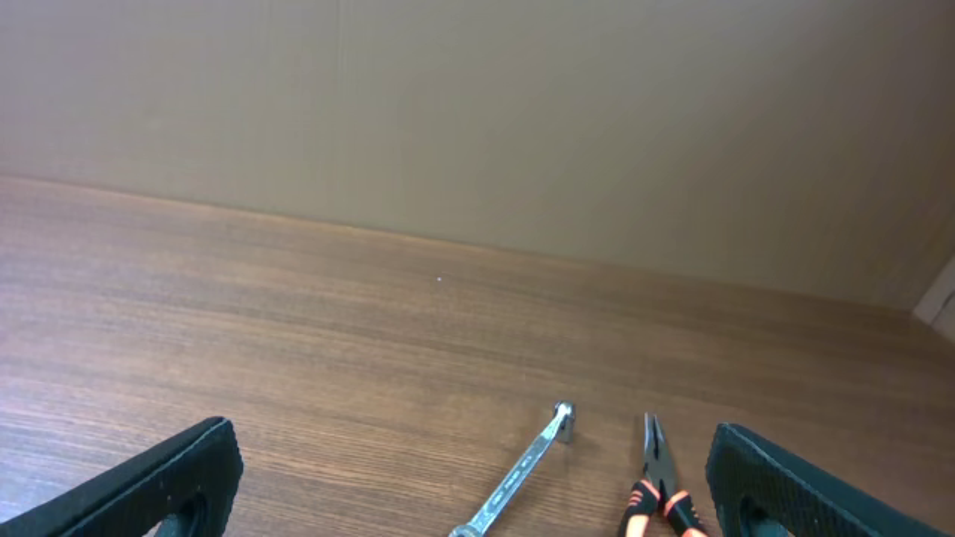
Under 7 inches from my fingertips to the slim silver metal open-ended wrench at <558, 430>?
no
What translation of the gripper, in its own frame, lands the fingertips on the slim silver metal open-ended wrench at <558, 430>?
right by 2.3 inches, down by 6.6 inches, forward by 7.2 inches
